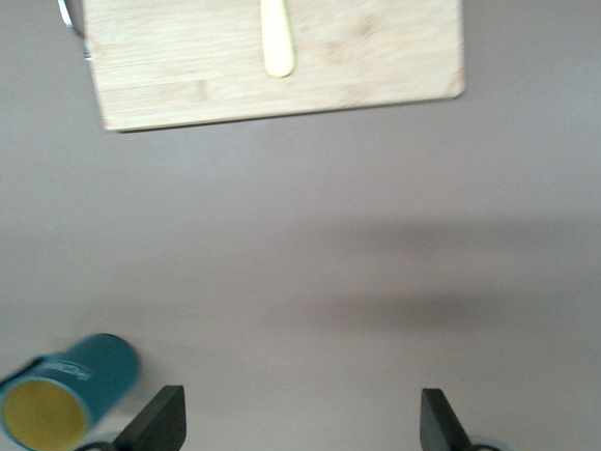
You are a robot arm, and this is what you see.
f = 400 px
<question>Say how the jaws should travel, in their own frame, to arrive at the cup. Measure in centimetres.</question>
<answer>left by 23.4 cm / down by 9.3 cm / forward by 18.5 cm</answer>
